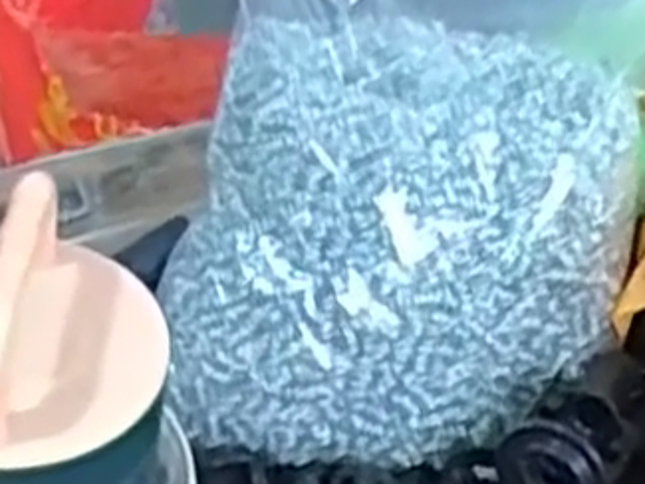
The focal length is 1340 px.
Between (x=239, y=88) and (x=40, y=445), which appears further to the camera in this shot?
(x=239, y=88)

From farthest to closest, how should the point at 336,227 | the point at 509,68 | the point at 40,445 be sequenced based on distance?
the point at 509,68, the point at 336,227, the point at 40,445

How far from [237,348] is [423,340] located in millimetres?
47

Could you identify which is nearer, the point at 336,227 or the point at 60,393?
the point at 60,393

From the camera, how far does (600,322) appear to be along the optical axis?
347mm

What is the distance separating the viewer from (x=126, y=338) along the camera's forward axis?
26.2 centimetres

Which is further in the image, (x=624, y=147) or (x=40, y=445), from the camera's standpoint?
(x=624, y=147)

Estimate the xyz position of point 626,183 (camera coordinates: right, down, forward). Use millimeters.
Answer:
(78, -15, 344)

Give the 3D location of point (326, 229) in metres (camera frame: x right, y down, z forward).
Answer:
(0.001, -0.003, 0.320)

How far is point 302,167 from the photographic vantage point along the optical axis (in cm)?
32.4

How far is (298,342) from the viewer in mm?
327

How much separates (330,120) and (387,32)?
43 millimetres

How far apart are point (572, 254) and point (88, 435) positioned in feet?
0.46

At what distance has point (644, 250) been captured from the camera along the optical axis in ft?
1.16

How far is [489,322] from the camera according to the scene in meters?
0.33

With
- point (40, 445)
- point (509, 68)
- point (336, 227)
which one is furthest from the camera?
point (509, 68)

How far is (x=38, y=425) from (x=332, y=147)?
113 millimetres

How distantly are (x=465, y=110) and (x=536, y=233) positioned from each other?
0.04 m

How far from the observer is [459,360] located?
0.33 m

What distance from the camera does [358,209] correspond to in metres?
0.32

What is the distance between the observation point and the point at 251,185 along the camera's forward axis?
339mm

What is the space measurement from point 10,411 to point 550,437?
4.97 inches

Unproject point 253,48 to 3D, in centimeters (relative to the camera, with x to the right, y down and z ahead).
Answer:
(-1.9, -5.2, 35.4)
